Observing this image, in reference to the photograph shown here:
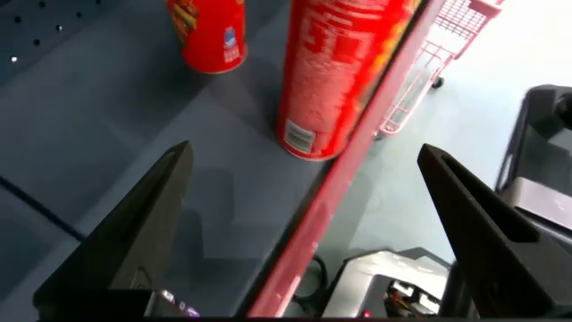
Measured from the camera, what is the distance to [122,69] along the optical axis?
0.944ft

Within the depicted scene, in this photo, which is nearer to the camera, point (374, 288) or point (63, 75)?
point (63, 75)

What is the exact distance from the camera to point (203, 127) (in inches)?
10.49

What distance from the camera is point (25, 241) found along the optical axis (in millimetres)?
214

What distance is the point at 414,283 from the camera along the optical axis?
960mm

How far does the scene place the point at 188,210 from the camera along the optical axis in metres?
0.232

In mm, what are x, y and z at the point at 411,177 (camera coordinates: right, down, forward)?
(590, 43, 1354)

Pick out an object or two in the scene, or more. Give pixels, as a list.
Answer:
- pink wire cart (447, 40)

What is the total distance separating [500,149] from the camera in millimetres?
1427

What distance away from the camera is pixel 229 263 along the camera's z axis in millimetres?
216

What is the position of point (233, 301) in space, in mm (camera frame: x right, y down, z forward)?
(-35, 93, 204)

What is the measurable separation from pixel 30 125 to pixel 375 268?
947mm

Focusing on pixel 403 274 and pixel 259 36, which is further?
pixel 403 274

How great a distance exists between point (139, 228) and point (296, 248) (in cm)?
16.2

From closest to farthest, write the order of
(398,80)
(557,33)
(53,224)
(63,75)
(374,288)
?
1. (53,224)
2. (63,75)
3. (398,80)
4. (374,288)
5. (557,33)

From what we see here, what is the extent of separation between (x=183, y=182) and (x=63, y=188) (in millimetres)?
181

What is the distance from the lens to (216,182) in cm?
24.4

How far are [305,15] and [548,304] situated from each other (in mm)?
156
